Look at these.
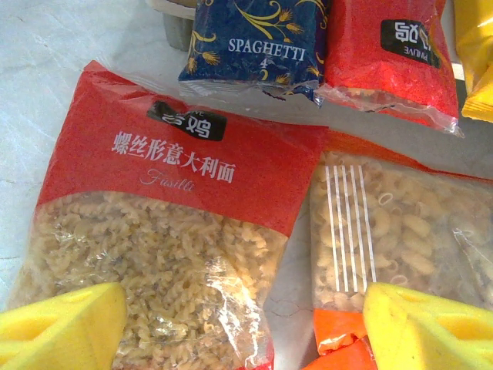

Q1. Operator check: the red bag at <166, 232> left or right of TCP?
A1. Left

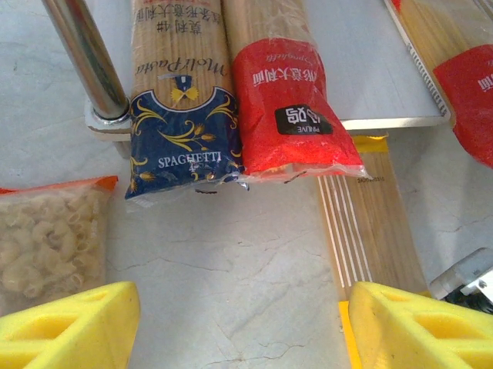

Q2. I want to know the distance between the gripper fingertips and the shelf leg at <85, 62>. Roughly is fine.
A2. 6 inches

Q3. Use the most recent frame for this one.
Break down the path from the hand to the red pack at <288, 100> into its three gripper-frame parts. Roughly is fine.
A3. 1 inch right, 1 inch up and 5 inches forward

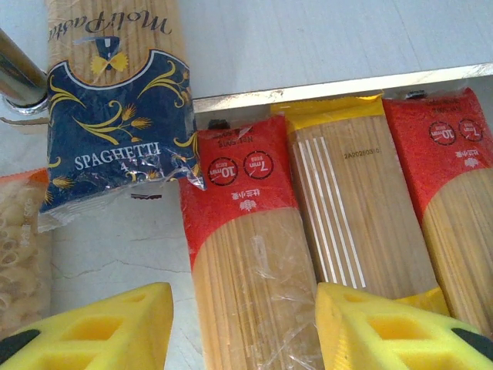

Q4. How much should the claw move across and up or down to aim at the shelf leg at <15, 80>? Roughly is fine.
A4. 5 inches left and 2 inches up

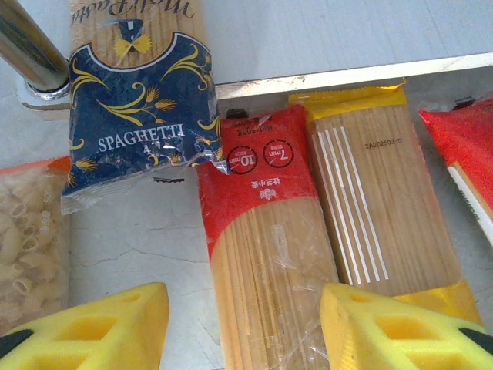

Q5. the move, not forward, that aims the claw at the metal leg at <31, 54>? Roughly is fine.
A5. 4 inches left and 3 inches up

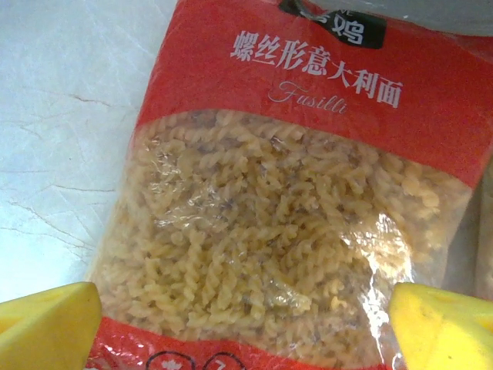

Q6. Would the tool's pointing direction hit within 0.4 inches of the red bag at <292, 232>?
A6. No

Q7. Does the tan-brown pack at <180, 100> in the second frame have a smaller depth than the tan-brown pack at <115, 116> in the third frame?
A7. No

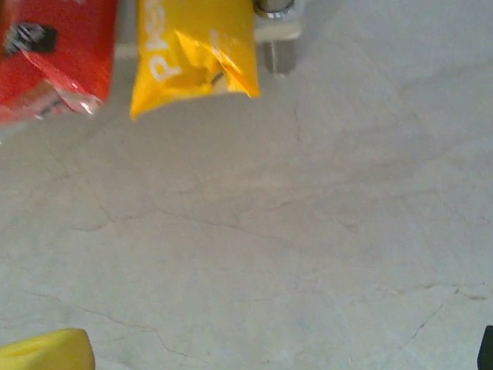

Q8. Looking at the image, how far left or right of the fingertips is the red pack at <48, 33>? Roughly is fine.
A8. 5 inches left

